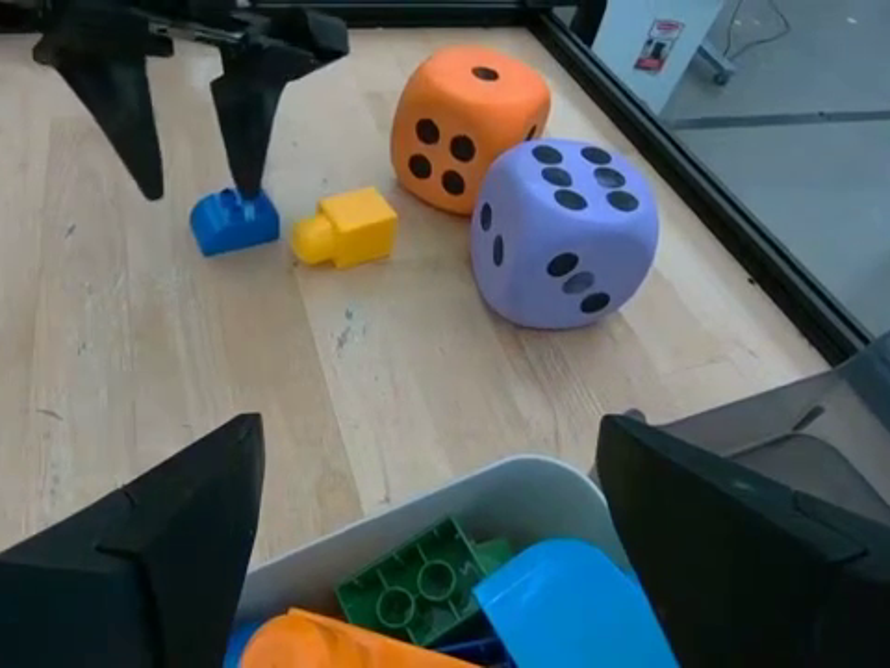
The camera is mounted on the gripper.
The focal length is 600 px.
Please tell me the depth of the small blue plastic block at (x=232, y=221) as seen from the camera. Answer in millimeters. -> 338
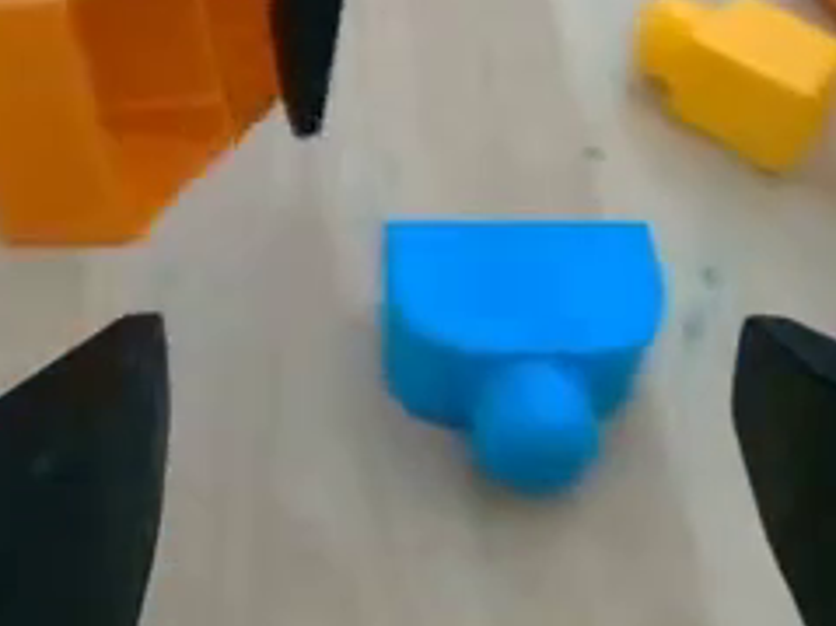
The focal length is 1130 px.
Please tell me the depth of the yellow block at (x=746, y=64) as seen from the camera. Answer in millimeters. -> 309
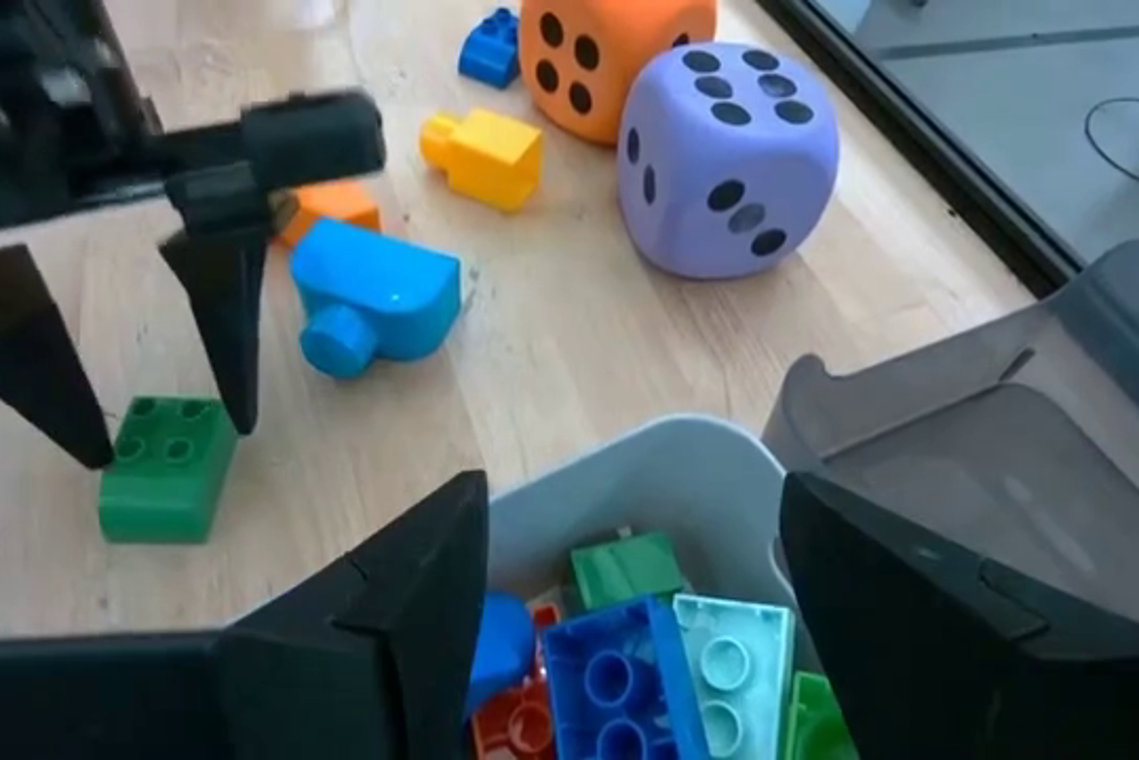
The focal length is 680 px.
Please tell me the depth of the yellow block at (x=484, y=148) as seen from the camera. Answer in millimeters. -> 319
